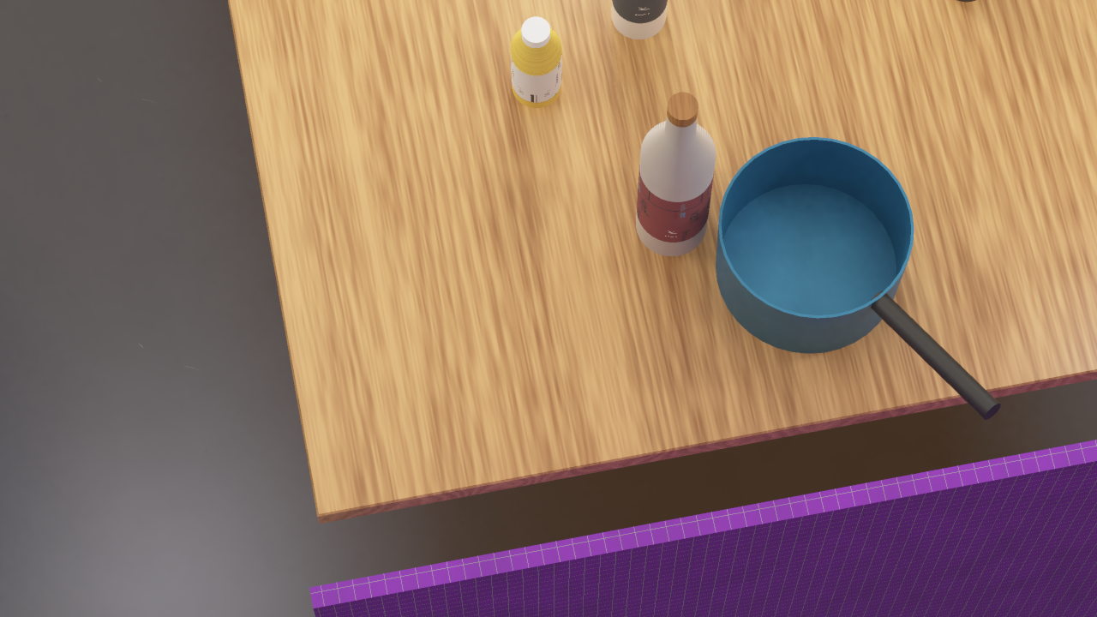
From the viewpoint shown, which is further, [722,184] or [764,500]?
[764,500]

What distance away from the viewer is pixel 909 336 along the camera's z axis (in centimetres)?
295.5

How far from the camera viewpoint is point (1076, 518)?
290.2 cm

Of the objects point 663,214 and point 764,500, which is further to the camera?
point 764,500

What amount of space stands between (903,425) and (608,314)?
2.425 feet

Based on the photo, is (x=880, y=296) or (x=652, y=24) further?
(x=652, y=24)

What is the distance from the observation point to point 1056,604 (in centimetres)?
324.0

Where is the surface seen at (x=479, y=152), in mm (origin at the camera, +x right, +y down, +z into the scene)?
(-74, -167, 3159)

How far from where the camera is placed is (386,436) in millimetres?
3047

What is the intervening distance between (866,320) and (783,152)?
19.6 centimetres

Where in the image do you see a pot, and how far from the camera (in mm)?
(824, 254), 3113 mm

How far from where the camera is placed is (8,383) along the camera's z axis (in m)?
3.73

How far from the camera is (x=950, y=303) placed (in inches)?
121.95

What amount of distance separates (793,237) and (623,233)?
0.18 m

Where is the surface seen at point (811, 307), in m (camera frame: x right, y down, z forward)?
(0.276, -0.001, 3.092)

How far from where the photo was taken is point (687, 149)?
9.535 ft

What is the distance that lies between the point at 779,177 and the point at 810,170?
3.4cm

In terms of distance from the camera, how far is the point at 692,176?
9.629 ft
